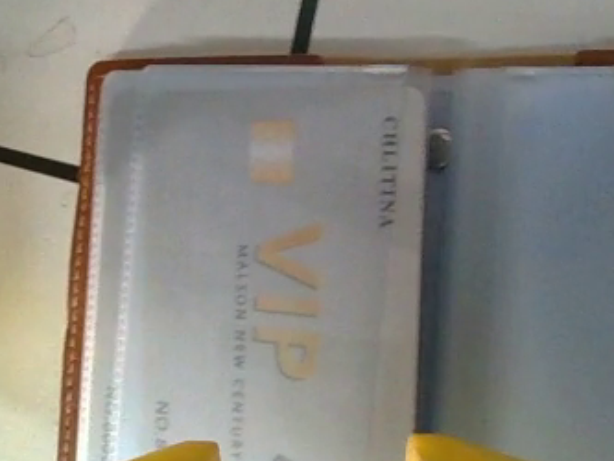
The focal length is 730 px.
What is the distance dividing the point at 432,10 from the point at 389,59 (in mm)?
11

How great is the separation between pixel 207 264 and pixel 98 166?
0.116ft

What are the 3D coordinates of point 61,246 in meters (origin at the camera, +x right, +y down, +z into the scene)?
(-0.056, 0.004, 0.167)

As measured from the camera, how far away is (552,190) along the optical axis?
12.0 centimetres

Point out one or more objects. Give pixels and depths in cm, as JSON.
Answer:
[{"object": "pale credit card", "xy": [259, 294], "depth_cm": 12.7}]

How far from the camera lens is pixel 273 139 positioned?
0.128 metres

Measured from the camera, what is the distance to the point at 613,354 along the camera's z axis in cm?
11.6

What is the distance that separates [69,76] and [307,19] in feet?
0.201

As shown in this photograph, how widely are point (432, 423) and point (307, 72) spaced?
0.064m

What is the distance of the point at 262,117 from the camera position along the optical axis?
0.129 m

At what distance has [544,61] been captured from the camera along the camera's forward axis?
4.75 inches

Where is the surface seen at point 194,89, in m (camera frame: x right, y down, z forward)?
(-0.021, -0.027, 0.136)

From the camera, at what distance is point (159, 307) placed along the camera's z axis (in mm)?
138

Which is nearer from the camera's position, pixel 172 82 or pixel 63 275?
pixel 172 82

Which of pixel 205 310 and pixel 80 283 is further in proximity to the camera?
pixel 80 283

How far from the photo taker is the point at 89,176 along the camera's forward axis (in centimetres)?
15.5

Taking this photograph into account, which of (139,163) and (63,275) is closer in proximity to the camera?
(139,163)

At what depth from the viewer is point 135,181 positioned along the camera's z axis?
0.141m
